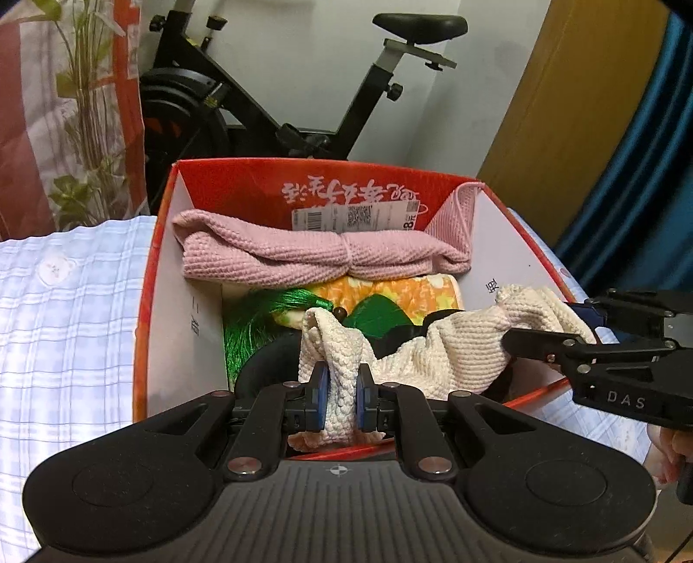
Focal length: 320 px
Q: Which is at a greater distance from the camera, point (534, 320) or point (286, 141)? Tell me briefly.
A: I think point (286, 141).
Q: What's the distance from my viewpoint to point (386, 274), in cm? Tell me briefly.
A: Roughly 27.3 centimeters from the viewpoint.
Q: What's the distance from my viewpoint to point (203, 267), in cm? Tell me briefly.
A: Somewhere near 19.4 centimeters.
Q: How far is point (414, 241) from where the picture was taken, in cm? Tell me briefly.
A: That's 28.4 centimeters.
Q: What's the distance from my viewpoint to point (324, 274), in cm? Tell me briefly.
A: The depth is 24.9 centimeters.
